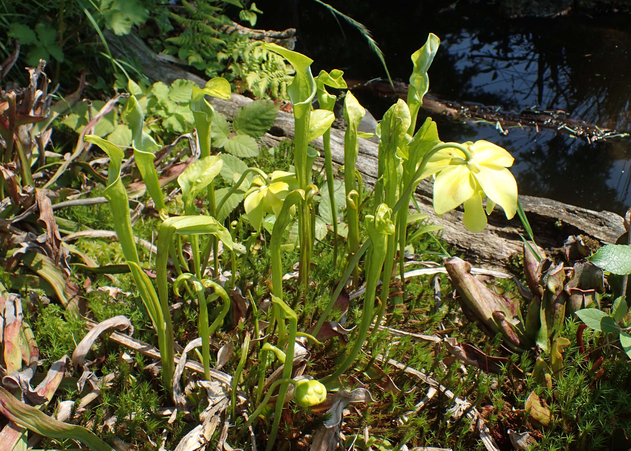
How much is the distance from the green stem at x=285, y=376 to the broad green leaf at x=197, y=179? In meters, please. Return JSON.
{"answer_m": 0.185}

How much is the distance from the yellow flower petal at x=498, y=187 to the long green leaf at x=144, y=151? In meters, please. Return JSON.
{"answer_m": 0.303}

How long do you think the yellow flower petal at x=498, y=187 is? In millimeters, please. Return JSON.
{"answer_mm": 45}

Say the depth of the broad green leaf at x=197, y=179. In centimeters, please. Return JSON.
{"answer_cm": 46.0}

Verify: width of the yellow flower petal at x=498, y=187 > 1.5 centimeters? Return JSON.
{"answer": true}

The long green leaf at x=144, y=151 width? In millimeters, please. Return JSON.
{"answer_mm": 23}

